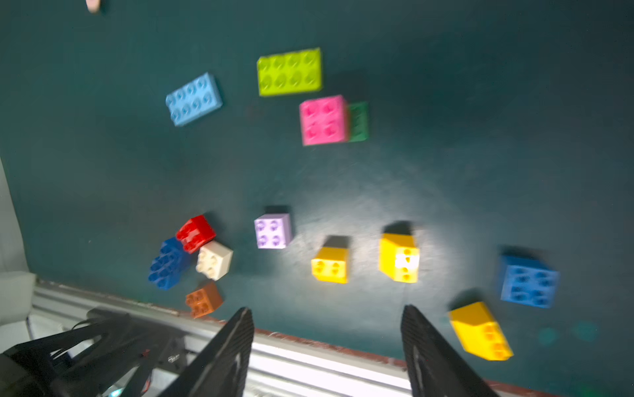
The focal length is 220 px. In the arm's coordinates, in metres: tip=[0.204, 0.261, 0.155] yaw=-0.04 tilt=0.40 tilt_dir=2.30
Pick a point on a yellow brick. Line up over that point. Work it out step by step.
Yellow brick: at (289, 73)
Spot straight below the gripper: (362, 221)
Offset right in the image ≈ -0.075 m
Offset up in the image ≈ 0.138 m
Image right, in the arm's axes = (cos(yaw), sin(yaw)) = (cos(-0.04), sin(-0.04)) = (0.999, -0.040)
Image up, in the arm's axes = (-sin(yaw), cos(yaw)) = (0.040, 0.999)
Move = offset right × image right + offset up × image up = -0.075 × (0.999, -0.040) + 0.138 × (0.040, 0.999) = (-0.069, 0.141) m
New position = tip + move = (0.204, 0.261) + (-0.069, 0.141) = (0.135, 0.402) m
Length of the move = √((-0.069)² + 0.141²) = 0.157 m
Already lined up (within 0.02 m)? 0.157 ≥ 0.02, so no
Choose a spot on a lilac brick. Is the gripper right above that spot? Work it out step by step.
Lilac brick: at (274, 235)
Spot straight below the gripper: (362, 221)
Offset right in the image ≈ -0.092 m
Offset up in the image ≈ -0.016 m
Image right, in the arm's axes = (cos(yaw), sin(yaw)) = (cos(-0.04), sin(-0.04)) = (0.999, -0.040)
Image up, in the arm's axes = (-sin(yaw), cos(yaw)) = (0.040, 0.999)
Move = offset right × image right + offset up × image up = -0.092 × (0.999, -0.040) + (-0.016) × (0.040, 0.999) = (-0.093, -0.012) m
New position = tip + move = (0.204, 0.261) + (-0.093, -0.012) = (0.111, 0.249) m
Length of the move = √((-0.093)² + (-0.012)²) = 0.094 m
Lined up (within 0.02 m)? 0.094 ≥ 0.02, so no
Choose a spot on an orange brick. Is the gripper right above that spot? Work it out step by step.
Orange brick: at (203, 299)
Spot straight below the gripper: (362, 221)
Offset right in the image ≈ -0.201 m
Offset up in the image ≈ -0.111 m
Image right, in the arm's axes = (cos(yaw), sin(yaw)) = (cos(-0.04), sin(-0.04)) = (0.999, -0.040)
Image up, in the arm's axes = (-sin(yaw), cos(yaw)) = (0.040, 0.999)
Move = offset right × image right + offset up × image up = -0.201 × (0.999, -0.040) + (-0.111) × (0.040, 0.999) = (-0.205, -0.103) m
New position = tip + move = (0.204, 0.261) + (-0.205, -0.103) = (-0.001, 0.158) m
Length of the move = √((-0.205)² + (-0.103)²) = 0.229 m
Lined up (within 0.02 m)? 0.229 ≥ 0.02, so no
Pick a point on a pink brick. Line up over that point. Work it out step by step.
Pink brick: at (324, 112)
Spot straight below the gripper: (362, 221)
Offset right in the image ≈ -0.027 m
Offset up in the image ≈ 0.096 m
Image right, in the arm's axes = (cos(yaw), sin(yaw)) = (cos(-0.04), sin(-0.04)) = (0.999, -0.040)
Image up, in the arm's axes = (-sin(yaw), cos(yaw)) = (0.040, 0.999)
Move = offset right × image right + offset up × image up = -0.027 × (0.999, -0.040) + 0.096 × (0.040, 0.999) = (-0.023, 0.097) m
New position = tip + move = (0.204, 0.261) + (-0.023, 0.097) = (0.181, 0.358) m
Length of the move = √((-0.023)² + 0.097²) = 0.100 m
Already lined up (within 0.02 m)? 0.100 ≥ 0.02, so no
